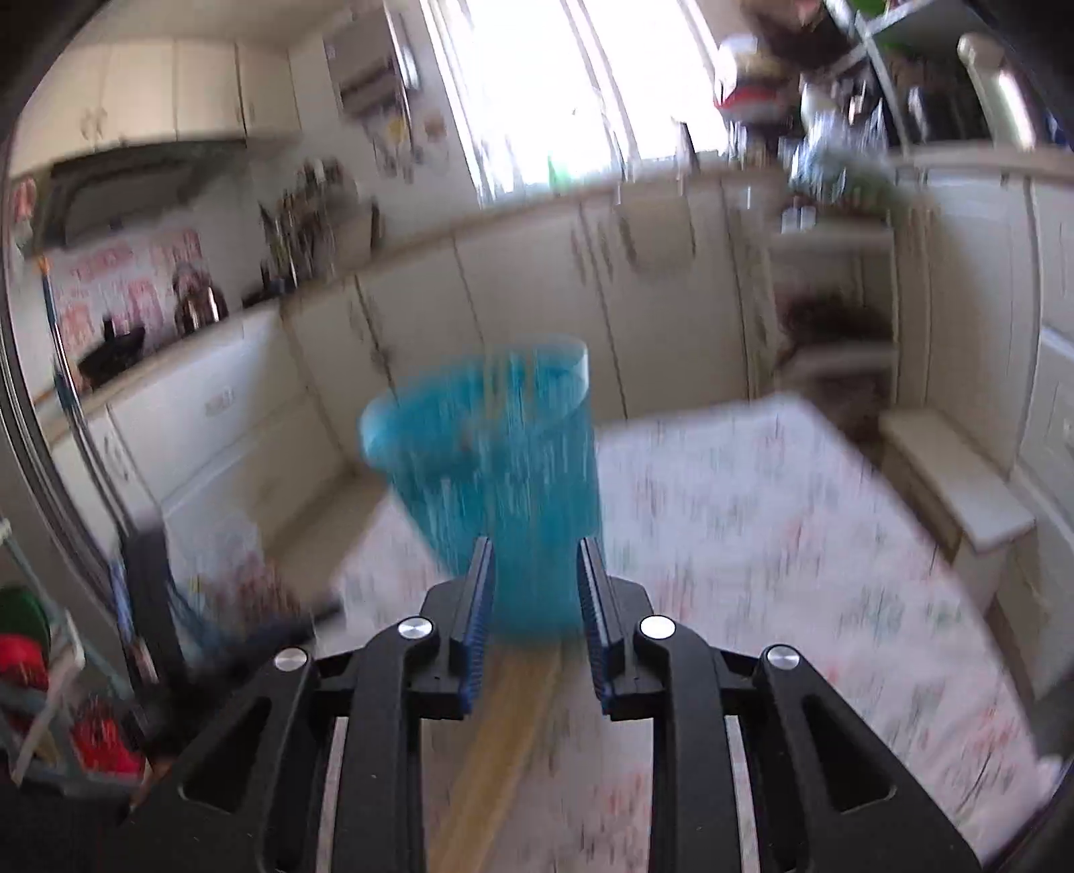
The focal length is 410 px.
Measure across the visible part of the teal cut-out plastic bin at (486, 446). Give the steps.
Physical size ≈ 10.3 cm
Opposite edges: (403, 501), (597, 485)
Size in the image = sqrt((597 - 403)^2 + (501 - 485)^2) = 195 px
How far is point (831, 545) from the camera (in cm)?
24.3
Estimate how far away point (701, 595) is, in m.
0.25
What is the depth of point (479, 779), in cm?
17.2
